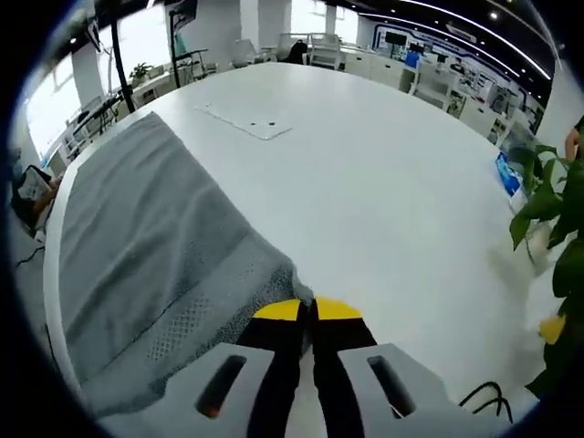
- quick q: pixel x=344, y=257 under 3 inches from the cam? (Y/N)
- N
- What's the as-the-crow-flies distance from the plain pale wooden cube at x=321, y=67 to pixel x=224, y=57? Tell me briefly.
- The camera can't see the plain pale wooden cube from here.
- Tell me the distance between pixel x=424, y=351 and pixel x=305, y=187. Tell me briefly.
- The straight-line distance between pixel x=424, y=351 and pixel x=305, y=187 is 8.0 inches.
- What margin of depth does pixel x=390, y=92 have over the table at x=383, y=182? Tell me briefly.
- The difference in camera distance, pixel x=390, y=92 minus the table at x=383, y=182, is 11.3 inches.
